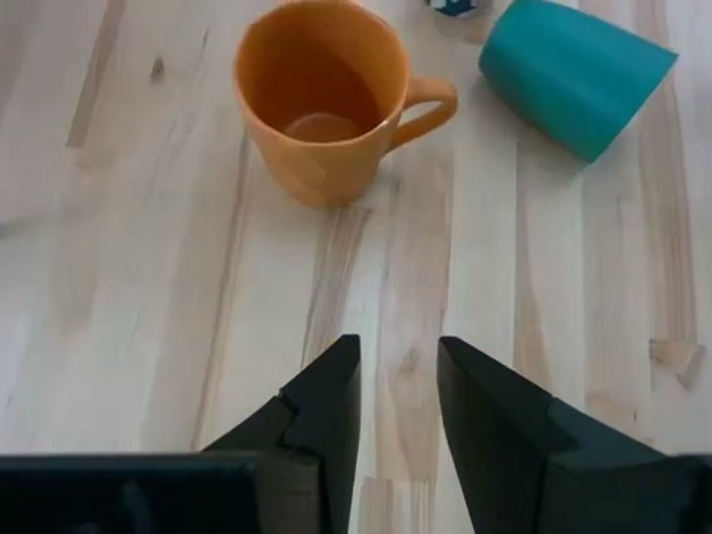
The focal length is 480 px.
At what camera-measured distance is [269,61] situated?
26.3 centimetres

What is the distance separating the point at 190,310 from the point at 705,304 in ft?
1.105

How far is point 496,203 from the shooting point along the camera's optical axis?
32.7cm

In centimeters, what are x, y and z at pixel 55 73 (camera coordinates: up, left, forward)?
(13.5, 20.9, 33.3)

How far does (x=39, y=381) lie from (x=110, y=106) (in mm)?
186

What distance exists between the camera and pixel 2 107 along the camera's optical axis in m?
0.323

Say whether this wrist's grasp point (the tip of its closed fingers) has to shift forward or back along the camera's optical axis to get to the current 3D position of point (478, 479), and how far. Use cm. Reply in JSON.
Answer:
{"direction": "back", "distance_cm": 2.8}

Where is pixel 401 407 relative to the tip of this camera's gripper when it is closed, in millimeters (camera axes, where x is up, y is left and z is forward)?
(-65, -17, 180)

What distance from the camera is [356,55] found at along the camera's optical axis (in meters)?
0.273

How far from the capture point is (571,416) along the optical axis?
6.8cm

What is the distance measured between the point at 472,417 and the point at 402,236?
24.0cm

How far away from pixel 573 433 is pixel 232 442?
0.147ft

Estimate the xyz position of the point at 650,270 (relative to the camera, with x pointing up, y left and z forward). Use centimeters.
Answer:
(-0.3, -19.9, 32.2)

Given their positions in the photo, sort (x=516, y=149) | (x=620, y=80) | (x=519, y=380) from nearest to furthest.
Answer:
(x=519, y=380)
(x=620, y=80)
(x=516, y=149)

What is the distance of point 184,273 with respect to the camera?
302 mm

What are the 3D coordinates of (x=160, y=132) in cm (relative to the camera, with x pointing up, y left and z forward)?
(9.1, 13.2, 32.6)

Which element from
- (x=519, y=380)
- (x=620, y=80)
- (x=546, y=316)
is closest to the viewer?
(x=519, y=380)

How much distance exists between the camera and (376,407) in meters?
0.288

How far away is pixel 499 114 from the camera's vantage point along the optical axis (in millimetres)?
345

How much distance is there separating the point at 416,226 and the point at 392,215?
1.7cm

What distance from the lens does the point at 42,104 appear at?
32.6 cm

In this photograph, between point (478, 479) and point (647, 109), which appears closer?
point (478, 479)

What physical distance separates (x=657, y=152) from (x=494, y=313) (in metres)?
0.177

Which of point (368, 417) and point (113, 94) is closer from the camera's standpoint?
point (368, 417)

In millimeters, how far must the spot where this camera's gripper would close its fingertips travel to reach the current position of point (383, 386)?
190

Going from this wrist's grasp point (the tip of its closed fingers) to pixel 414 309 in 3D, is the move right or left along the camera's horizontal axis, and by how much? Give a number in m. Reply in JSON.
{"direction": "right", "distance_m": 0.027}

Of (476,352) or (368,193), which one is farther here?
(368,193)
